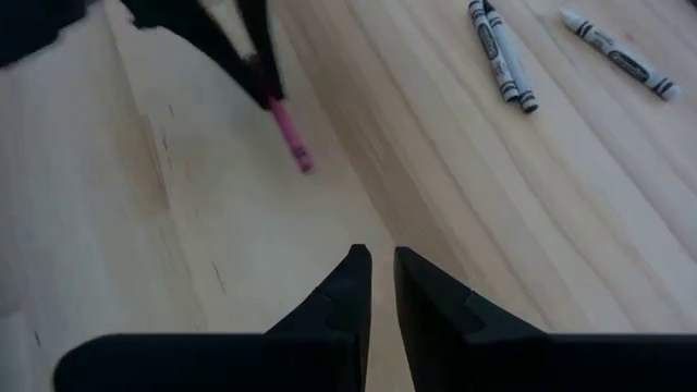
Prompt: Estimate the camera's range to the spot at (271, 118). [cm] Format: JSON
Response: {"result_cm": 22.8}

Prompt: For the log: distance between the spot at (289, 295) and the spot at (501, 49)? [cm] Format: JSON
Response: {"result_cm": 20.5}

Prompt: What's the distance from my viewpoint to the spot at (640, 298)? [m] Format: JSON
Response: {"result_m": 0.185}

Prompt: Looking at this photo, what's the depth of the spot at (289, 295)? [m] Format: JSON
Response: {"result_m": 0.192}

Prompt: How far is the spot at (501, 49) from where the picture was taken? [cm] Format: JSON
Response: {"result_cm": 23.4}

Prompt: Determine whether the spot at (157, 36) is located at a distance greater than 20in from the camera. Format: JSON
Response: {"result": false}

